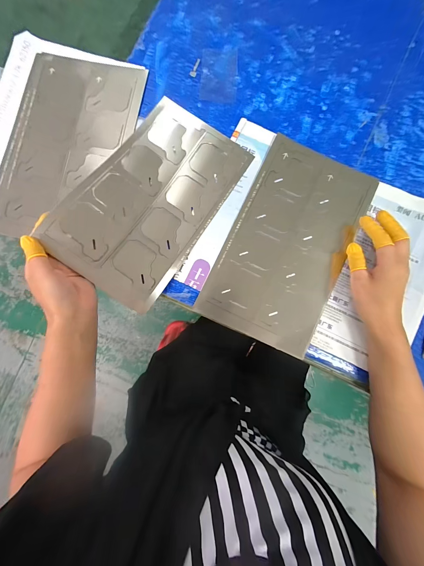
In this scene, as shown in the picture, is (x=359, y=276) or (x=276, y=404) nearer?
(x=359, y=276)

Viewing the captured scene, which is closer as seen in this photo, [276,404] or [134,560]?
[134,560]

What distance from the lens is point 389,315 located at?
0.295 meters

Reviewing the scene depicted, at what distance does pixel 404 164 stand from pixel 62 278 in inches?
20.45

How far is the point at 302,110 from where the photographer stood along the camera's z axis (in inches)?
14.45

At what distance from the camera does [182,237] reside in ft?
1.146

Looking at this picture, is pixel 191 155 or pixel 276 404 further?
pixel 276 404

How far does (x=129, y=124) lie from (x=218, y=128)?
0.140 meters

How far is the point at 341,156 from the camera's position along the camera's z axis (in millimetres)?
361

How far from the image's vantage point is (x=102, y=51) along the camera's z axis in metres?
0.376

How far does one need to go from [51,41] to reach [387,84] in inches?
21.52

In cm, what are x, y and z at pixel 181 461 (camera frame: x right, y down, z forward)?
(-2.8, 16.2, 20.9)

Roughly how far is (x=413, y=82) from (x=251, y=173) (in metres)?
0.300

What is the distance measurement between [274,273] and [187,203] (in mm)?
169

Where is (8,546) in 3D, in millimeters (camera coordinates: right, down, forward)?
(-125, 161, 141)

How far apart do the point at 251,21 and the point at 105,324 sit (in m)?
1.092

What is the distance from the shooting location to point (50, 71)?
369 millimetres

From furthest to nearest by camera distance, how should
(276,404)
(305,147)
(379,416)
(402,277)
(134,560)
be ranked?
1. (276,404)
2. (305,147)
3. (379,416)
4. (402,277)
5. (134,560)

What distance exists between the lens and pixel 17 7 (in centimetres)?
38.5

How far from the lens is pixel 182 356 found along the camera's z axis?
0.501 meters

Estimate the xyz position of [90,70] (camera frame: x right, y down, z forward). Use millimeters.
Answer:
(-195, -340, 370)

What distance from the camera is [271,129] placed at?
0.364m

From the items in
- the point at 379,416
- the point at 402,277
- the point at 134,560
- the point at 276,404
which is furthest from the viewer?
the point at 276,404
